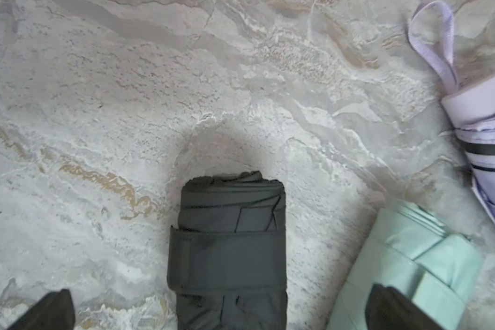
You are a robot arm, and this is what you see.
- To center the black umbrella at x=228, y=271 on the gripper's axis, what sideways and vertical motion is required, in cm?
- It's 0.5 cm to the right and 6.2 cm down in the gripper's frame.
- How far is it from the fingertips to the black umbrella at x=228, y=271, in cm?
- The black umbrella at x=228, y=271 is 8.6 cm away.
